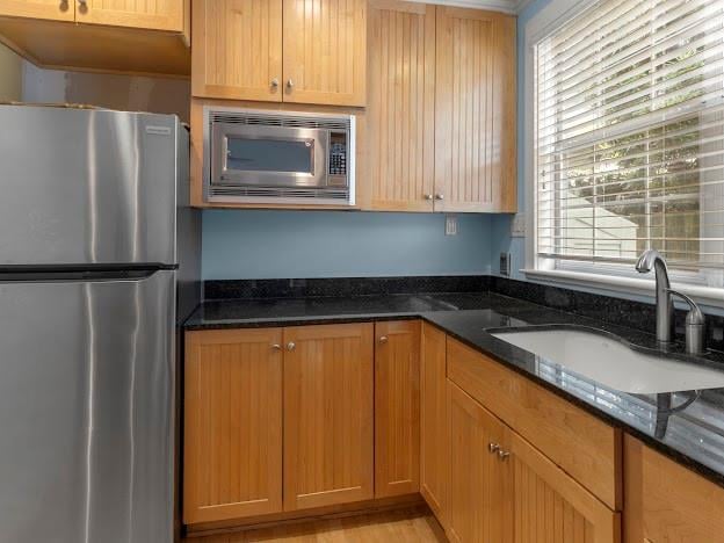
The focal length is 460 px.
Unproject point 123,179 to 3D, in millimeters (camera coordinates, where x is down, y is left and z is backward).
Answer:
(-306, 790, -1514)

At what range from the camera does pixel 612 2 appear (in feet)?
5.58

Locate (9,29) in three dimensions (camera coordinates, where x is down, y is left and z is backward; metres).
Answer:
(-0.94, 1.36, -1.77)

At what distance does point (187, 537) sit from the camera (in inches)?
72.1

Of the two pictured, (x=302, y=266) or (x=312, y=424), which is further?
(x=302, y=266)

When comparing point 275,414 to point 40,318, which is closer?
point 40,318

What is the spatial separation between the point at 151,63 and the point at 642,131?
2035 millimetres

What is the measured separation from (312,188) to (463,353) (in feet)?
3.14

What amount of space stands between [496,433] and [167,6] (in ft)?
6.28

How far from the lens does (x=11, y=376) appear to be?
4.72ft

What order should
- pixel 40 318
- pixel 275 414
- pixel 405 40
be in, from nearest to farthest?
pixel 40 318, pixel 275 414, pixel 405 40

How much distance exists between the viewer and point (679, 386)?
1203mm

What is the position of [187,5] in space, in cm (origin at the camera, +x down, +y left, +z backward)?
(-107, 70, -183)

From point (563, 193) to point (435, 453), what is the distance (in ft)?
4.09

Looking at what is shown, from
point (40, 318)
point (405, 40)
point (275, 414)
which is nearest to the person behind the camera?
point (40, 318)

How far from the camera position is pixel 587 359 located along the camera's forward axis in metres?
1.58

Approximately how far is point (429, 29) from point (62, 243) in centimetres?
182

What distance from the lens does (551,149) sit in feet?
6.80

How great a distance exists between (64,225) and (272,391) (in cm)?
92

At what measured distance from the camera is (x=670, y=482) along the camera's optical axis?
72cm

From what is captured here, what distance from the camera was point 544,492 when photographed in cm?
108

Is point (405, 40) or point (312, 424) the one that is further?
point (405, 40)

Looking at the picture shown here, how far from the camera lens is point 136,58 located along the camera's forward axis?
6.60 ft
